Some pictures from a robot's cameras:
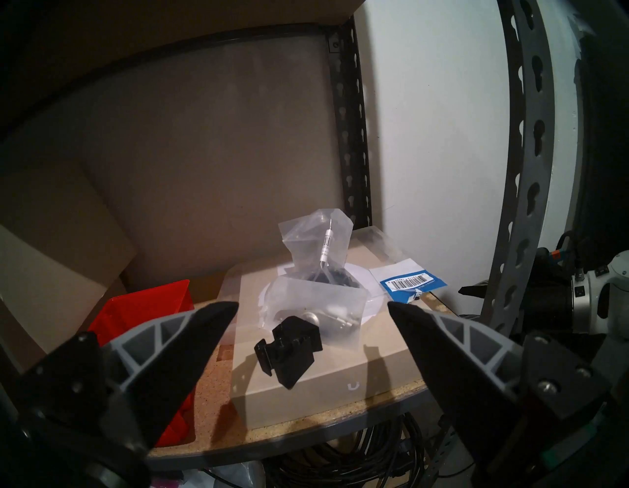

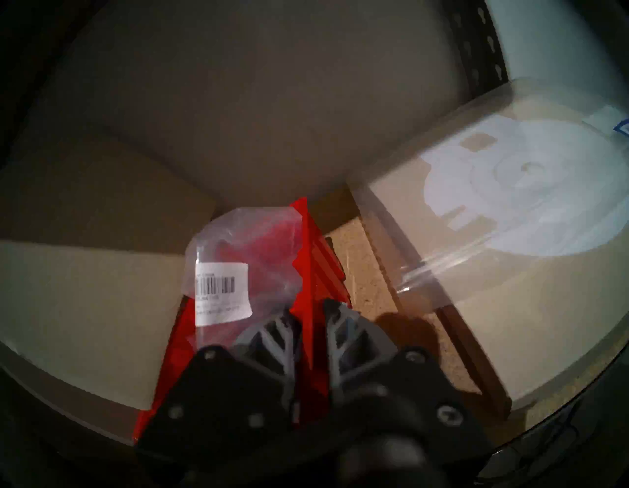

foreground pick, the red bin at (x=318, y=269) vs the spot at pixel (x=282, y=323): spot at pixel (x=282, y=323)
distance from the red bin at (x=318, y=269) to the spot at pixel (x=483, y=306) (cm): 9
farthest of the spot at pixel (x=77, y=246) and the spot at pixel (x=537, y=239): spot at pixel (x=77, y=246)
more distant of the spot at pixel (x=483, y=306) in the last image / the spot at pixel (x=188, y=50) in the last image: spot at pixel (x=188, y=50) in the last image
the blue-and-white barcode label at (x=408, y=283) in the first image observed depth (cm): 24
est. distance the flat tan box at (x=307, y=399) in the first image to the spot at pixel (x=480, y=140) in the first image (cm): 60
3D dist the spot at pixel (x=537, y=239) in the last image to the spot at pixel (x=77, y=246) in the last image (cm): 26
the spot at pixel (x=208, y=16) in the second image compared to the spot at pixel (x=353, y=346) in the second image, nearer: spot at pixel (x=353, y=346) in the second image
